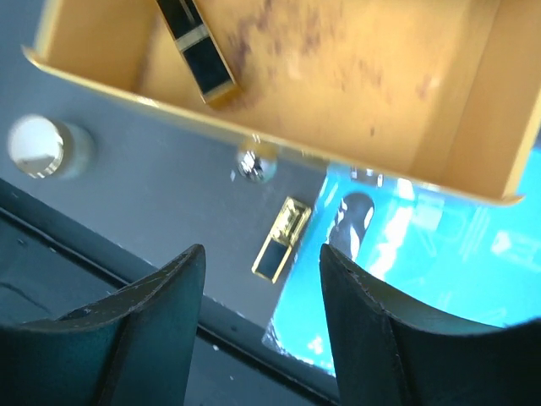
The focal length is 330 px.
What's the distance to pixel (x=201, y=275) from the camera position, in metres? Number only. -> 0.137
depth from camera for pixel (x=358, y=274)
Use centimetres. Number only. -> 10.6
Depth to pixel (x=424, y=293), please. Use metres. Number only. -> 0.297
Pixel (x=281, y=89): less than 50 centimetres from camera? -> Yes
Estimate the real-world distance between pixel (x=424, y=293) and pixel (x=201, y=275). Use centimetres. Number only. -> 23.7
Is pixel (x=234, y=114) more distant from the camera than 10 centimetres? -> Yes
